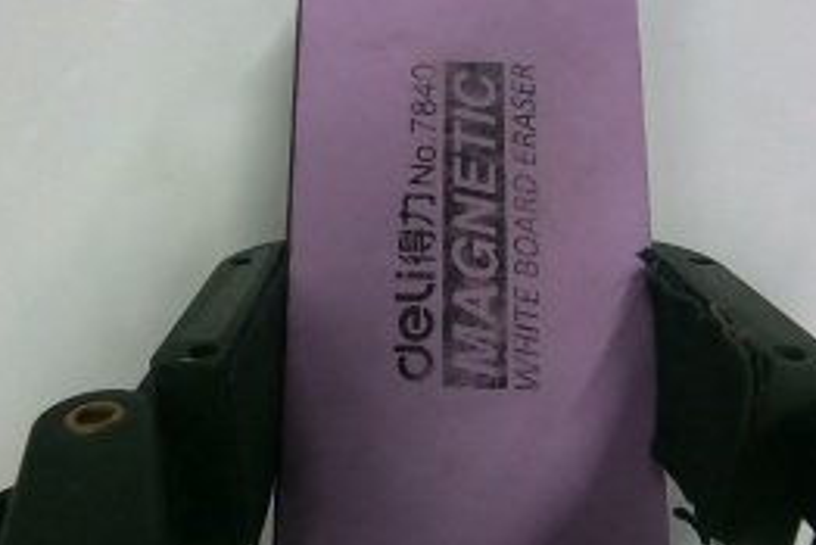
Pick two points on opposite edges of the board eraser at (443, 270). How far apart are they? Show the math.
Real size ≈ 4.2 cm
Edge pixels: (291, 270), (640, 270)
Apparent size = 640 - 291 = 349 px
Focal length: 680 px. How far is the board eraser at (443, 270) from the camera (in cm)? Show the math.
Distance from the camera = focal length × real size / apparent size = 680 × 4.2 / 349 = 8.2 cm
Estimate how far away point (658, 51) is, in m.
0.126
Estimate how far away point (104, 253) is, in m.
0.133
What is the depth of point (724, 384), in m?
0.068
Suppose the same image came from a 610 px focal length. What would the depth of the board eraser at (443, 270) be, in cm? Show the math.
Distance from the camera = focal length × real size / apparent size = 610 × 4.2 / 349 = 7.3 cm
